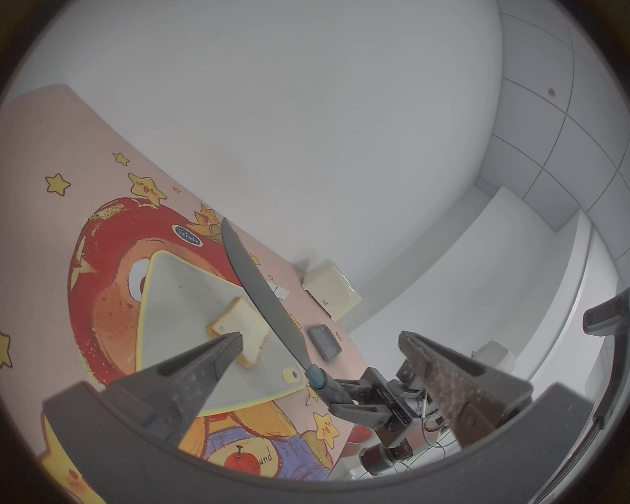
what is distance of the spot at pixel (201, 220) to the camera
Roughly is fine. 33 cm.
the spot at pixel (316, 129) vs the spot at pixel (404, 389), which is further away The spot at pixel (316, 129).
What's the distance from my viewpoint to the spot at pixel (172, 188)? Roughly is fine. 29 cm.
